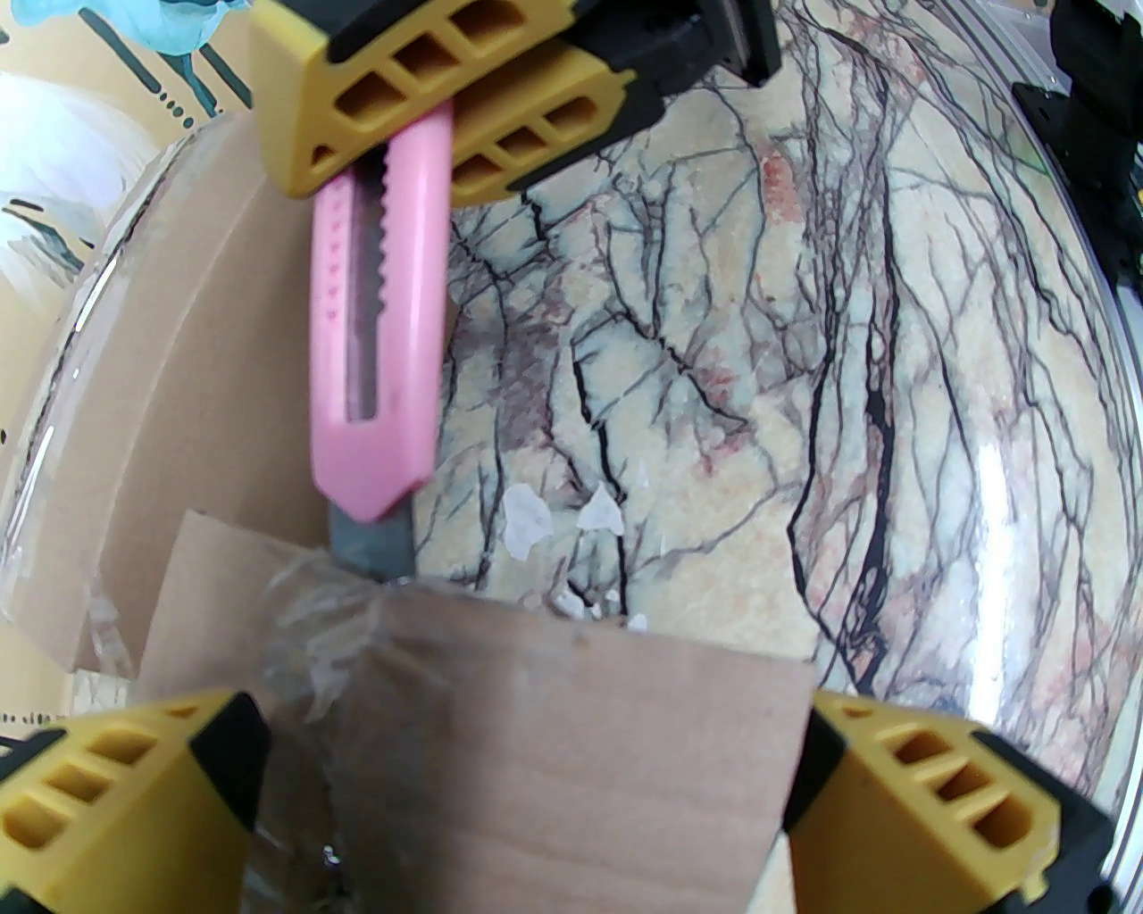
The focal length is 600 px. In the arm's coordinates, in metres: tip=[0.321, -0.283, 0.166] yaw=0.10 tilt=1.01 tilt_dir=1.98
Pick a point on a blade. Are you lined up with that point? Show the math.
Blade: pixel (371, 546)
Going straight down, the gripper lands at: (488, 713)
Offset right in the image: about -0.015 m
Offset up in the image: about 0.028 m
Image right, in the arm's axes = (cos(yaw), sin(yaw)) = (cos(0.10), sin(0.10)) = (0.995, 0.100)
Image up, in the arm's axes = (-sin(yaw), cos(yaw)) = (-0.100, 0.995)
Move = offset right * image right + offset up * image up = -0.015 * (0.995, 0.100) + 0.028 * (-0.100, 0.995) = (-0.018, 0.026) m
Target = tip + move = (0.321, -0.283) + (-0.018, 0.026) = (0.303, -0.257) m
Length of the move = sqrt((-0.018)^2 + 0.026^2) = 0.032 m
Lined up (within 0.02 m)? 0.032 >= 0.02, so no
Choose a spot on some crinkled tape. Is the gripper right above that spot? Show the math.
Crinkled tape: pixel (306, 607)
Going straight down, the gripper lands at: (488, 713)
Offset right in the image: about -0.028 m
Offset up in the image: about 0.017 m
Image right, in the arm's axes = (cos(yaw), sin(yaw)) = (cos(0.10), sin(0.10)) = (0.995, 0.100)
Image up, in the arm's axes = (-sin(yaw), cos(yaw)) = (-0.100, 0.995)
Move = offset right * image right + offset up * image up = -0.028 * (0.995, 0.100) + 0.017 * (-0.100, 0.995) = (-0.030, 0.014) m
Target = tip + move = (0.321, -0.283) + (-0.030, 0.014) = (0.291, -0.269) m
Length of the move = sqrt((-0.030)^2 + 0.014^2) = 0.033 m
Lined up (within 0.02 m)? 0.033 >= 0.02, so no
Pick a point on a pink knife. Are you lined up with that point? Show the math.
Pink knife: pixel (379, 329)
Going straight down, the gripper lands at: (488, 713)
Offset right in the image: about -0.005 m
Offset up in the image: about 0.058 m
Image right, in the arm's axes = (cos(yaw), sin(yaw)) = (cos(0.10), sin(0.10)) = (0.995, 0.100)
Image up, in the arm's axes = (-sin(yaw), cos(yaw)) = (-0.100, 0.995)
Move = offset right * image right + offset up * image up = -0.005 * (0.995, 0.100) + 0.058 * (-0.100, 0.995) = (-0.011, 0.057) m
Target = tip + move = (0.321, -0.283) + (-0.011, 0.057) = (0.310, -0.226) m
Length of the move = sqrt((-0.011)^2 + 0.057^2) = 0.058 m
Lined up (within 0.02 m)? 0.058 >= 0.02, so no
